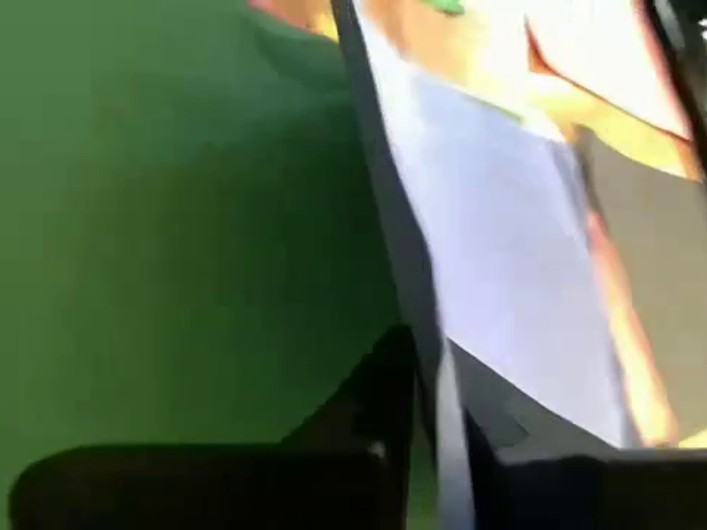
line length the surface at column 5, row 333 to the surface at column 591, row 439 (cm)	15
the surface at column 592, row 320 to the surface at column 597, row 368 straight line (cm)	3
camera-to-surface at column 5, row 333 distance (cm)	13
